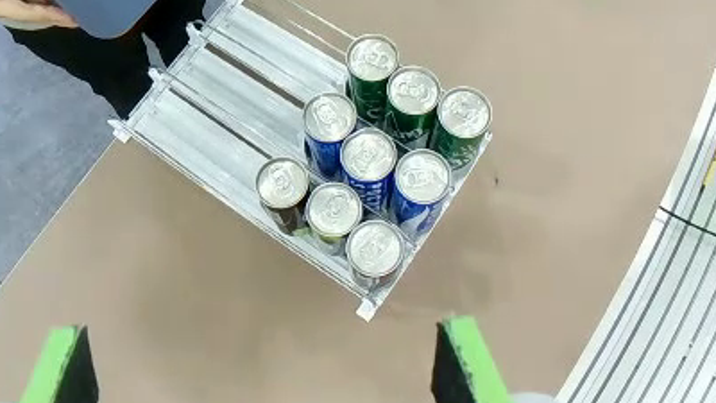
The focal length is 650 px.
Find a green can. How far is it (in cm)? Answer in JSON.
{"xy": [464, 110], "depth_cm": 58.5}
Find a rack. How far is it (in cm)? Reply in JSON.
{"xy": [221, 111], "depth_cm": 77.4}
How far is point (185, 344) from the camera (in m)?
0.685
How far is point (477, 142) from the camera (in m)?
0.595
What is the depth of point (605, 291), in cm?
63.2
